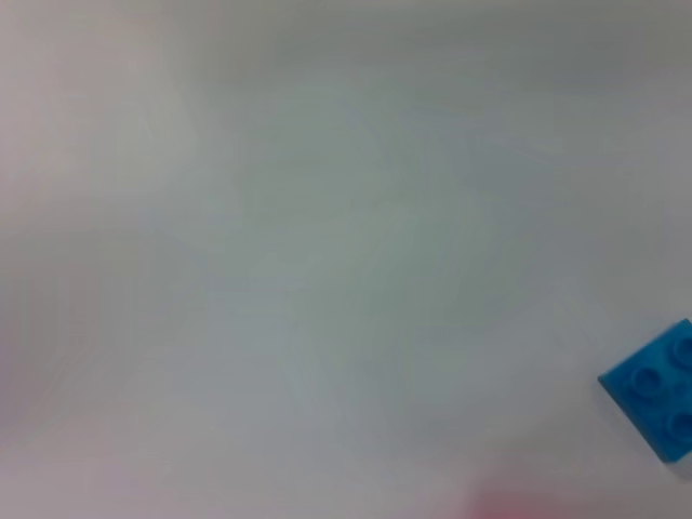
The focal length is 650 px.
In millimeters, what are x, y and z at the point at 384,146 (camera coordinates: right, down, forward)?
(11, -42, 239)

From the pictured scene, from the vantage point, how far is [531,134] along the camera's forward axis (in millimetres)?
235

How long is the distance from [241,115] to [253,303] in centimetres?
7.4

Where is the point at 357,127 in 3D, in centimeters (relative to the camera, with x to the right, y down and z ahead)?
(0.2, -5.0, 24.2)

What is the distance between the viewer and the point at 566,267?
0.220 m

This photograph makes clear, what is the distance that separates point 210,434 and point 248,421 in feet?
0.042

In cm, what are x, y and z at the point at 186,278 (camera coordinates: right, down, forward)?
(-5.8, 0.6, 22.9)

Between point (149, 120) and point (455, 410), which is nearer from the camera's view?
point (455, 410)

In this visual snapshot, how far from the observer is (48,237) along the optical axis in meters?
0.238

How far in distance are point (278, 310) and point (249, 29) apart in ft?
0.375

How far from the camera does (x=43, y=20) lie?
268 mm

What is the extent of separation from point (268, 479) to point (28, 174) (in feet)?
0.471

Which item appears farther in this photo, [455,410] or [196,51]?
[196,51]

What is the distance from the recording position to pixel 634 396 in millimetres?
202

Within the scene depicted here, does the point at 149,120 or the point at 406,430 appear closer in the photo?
the point at 406,430

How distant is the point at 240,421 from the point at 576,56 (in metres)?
0.176

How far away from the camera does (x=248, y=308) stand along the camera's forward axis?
22.4 cm

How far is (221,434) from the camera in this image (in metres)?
0.215

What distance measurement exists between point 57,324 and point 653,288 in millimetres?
200

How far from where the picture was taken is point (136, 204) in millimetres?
240

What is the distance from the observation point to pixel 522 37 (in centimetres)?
24.7
